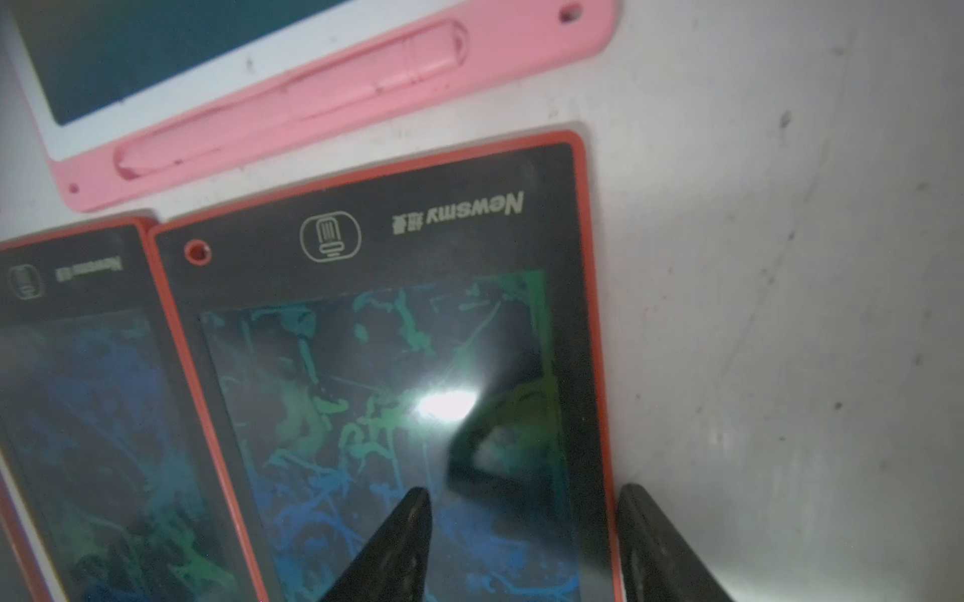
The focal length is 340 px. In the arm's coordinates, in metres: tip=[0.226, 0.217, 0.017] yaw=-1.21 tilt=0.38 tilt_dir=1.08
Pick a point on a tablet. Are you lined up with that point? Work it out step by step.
Tablet: pixel (383, 310)
Spot straight below the gripper: (495, 498)
Offset right in the picture ~ -0.031 m
Offset up in the picture ~ 0.050 m
Picture right, in the arm's axes = (cos(yaw), sin(yaw)) = (cos(-1.21), sin(-1.21)) = (0.353, -0.936)
Picture up, in the arm's axes = (-sin(yaw), cos(yaw)) = (0.936, 0.353)
Move = offset right * picture right + offset up * picture up = -0.031 * (0.353, -0.936) + 0.050 * (0.936, 0.353) = (0.036, 0.047) m
Goal = tip + move = (0.226, 0.217) + (0.036, 0.047) = (0.262, 0.264) m
Distance to move = sqrt(0.036**2 + 0.047**2) = 0.059 m
Lined up (within 0.02 m)? 0.059 >= 0.02, so no
